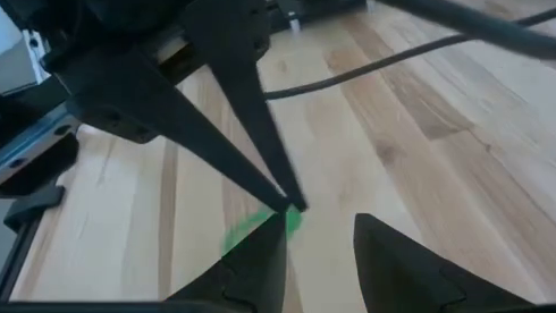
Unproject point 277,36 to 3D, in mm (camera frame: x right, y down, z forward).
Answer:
(-1, -164, 511)

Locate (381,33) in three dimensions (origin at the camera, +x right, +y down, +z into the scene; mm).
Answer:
(124, -147, 440)

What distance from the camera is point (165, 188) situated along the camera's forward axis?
0.344 metres

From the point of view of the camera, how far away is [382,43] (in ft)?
1.389

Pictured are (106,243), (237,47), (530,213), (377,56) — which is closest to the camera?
(237,47)

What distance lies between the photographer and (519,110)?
0.967 ft

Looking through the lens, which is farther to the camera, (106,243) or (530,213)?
(106,243)

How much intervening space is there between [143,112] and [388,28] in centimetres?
39.4

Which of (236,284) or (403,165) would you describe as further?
(403,165)

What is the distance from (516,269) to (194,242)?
21.8 cm

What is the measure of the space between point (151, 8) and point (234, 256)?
9.1cm

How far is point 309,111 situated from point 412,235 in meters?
0.170

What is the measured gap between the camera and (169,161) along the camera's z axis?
0.370 meters

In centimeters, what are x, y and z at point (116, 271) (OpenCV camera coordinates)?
(-12.6, 9.0, 28.7)

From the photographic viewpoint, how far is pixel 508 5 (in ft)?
1.349

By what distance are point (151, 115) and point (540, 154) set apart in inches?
10.54

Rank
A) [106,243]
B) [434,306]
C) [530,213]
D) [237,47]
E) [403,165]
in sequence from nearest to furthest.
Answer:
[434,306], [237,47], [530,213], [403,165], [106,243]

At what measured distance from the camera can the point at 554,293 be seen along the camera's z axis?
19.3 cm

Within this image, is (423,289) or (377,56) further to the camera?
(377,56)

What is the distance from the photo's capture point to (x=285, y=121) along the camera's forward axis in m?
0.368

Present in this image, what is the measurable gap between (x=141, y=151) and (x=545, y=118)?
14.71 inches

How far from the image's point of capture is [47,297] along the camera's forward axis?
0.287 m

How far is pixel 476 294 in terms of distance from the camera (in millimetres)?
60
